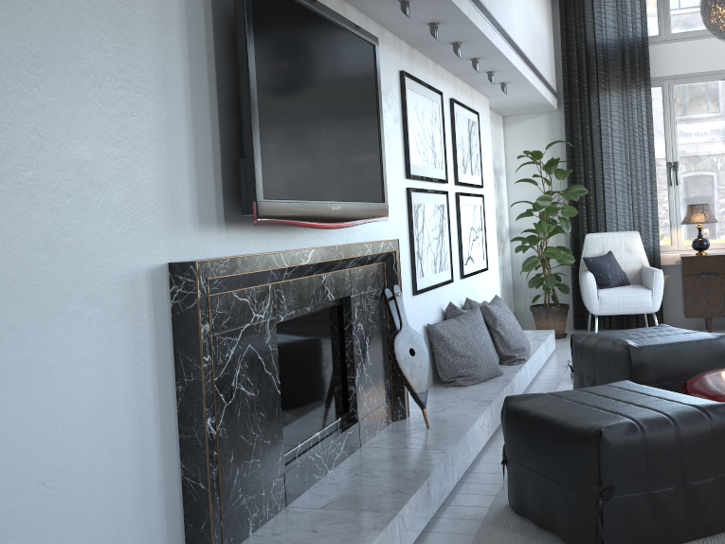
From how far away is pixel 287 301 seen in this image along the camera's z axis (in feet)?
8.60

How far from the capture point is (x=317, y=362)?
294 centimetres

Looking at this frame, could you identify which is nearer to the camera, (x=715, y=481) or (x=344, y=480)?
(x=715, y=481)

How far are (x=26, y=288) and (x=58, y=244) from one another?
0.13 meters

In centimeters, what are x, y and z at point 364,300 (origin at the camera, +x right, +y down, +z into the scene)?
(1, 11, 330)

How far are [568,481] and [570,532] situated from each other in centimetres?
14

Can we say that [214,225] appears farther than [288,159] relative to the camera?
No

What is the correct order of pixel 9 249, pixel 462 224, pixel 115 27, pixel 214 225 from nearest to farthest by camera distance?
1. pixel 9 249
2. pixel 115 27
3. pixel 214 225
4. pixel 462 224

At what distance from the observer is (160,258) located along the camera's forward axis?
6.64ft

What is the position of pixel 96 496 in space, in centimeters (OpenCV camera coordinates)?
(-55, 46, 178)

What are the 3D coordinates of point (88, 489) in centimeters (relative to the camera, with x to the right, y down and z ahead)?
(-56, 44, 175)

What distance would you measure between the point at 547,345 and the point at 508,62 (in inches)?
78.0

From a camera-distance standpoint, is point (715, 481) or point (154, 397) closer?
point (154, 397)

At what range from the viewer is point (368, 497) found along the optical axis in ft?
8.54

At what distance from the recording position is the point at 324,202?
2701 mm

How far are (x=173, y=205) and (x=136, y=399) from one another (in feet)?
1.59

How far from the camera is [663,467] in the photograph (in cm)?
243

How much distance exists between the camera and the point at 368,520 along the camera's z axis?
2395 mm

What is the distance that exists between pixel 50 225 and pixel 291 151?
0.95m

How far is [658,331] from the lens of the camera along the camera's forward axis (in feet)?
13.7

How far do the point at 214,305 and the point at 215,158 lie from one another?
0.41 m

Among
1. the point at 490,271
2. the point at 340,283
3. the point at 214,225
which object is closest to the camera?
the point at 214,225

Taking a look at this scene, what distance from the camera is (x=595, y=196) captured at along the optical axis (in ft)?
23.1
